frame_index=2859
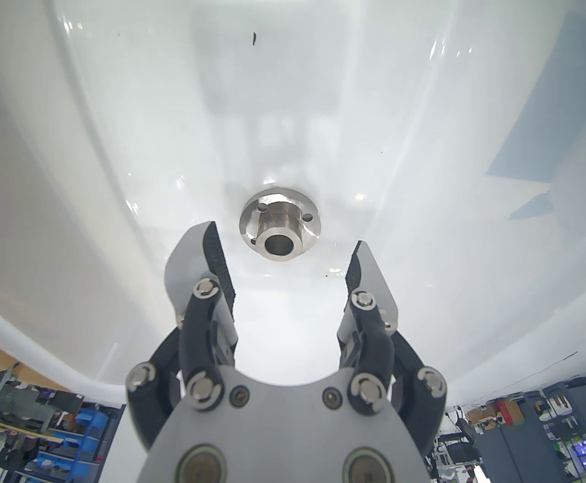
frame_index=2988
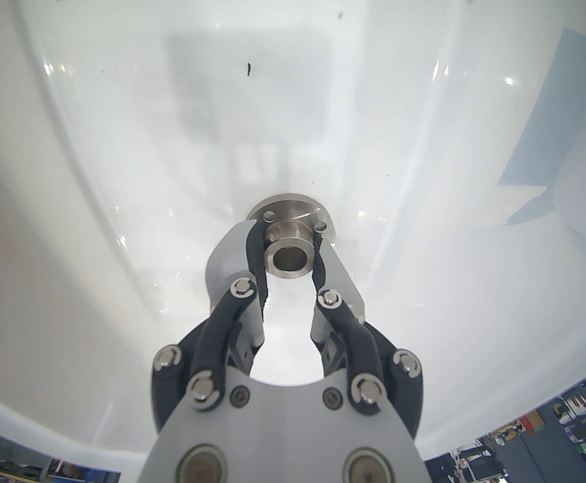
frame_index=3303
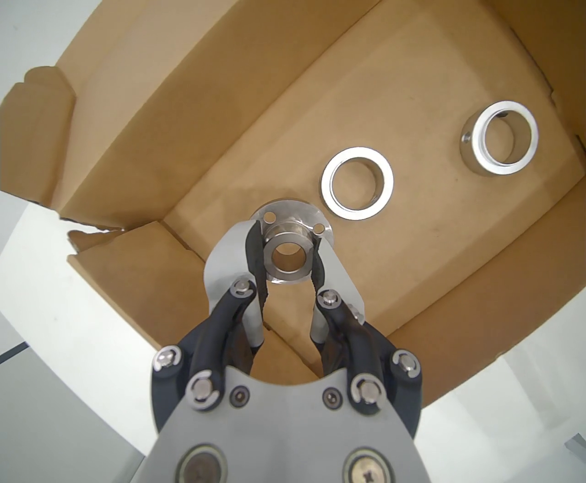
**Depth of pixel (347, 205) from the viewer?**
6.5 in

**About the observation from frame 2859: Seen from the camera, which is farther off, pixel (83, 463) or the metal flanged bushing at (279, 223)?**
pixel (83, 463)

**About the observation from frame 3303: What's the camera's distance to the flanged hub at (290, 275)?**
5.3 in

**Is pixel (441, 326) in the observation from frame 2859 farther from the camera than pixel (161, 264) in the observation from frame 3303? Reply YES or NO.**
YES

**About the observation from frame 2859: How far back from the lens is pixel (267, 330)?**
10.4 in

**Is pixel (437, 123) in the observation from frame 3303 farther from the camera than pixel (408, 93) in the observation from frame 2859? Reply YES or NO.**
YES

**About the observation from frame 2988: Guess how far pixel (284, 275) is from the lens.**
5.1 in

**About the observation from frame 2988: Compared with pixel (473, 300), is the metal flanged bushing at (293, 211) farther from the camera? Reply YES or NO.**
NO

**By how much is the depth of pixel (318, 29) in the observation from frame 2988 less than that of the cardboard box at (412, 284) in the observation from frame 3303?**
3.6 in

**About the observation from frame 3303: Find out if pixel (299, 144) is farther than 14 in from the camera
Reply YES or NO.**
NO

